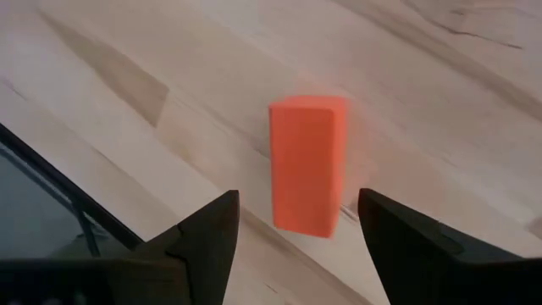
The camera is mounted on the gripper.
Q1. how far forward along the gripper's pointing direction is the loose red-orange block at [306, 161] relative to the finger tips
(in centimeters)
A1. 1.2 cm

